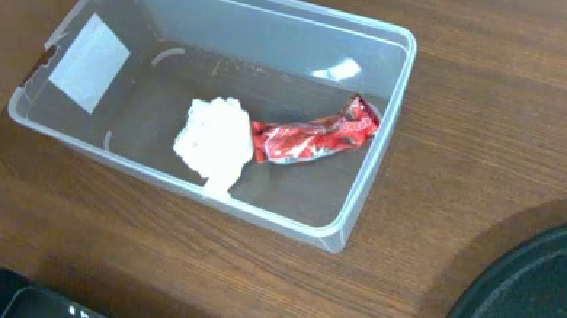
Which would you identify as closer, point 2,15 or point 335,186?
point 335,186

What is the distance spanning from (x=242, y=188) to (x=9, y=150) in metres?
0.274

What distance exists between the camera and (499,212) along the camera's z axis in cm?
39.4

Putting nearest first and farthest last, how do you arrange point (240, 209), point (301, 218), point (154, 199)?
point (240, 209)
point (301, 218)
point (154, 199)

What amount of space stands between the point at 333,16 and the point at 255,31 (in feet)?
0.309

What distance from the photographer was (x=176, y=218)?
0.459m

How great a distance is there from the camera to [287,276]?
410 mm

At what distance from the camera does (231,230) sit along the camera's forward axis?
44.1cm

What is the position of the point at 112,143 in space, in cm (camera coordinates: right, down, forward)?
(-17.6, -1.6, 51.2)

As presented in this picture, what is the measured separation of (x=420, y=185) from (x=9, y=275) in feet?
1.260

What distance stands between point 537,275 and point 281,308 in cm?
21.4

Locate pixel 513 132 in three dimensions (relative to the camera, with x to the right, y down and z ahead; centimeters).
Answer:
(21.6, -2.5, 42.4)

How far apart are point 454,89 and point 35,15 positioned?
47.9 centimetres

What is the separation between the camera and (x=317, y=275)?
0.405 metres

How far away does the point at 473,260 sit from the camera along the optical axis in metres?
0.381

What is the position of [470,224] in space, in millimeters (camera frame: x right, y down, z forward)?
(163, 57, 396)

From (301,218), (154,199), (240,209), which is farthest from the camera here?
(154,199)

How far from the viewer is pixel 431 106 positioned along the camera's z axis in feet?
1.491

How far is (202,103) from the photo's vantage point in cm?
47.0

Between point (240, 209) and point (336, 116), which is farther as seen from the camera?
point (336, 116)

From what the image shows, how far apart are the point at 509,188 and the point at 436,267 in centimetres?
9.9

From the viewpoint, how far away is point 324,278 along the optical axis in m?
0.403

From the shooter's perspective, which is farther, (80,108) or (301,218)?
(80,108)
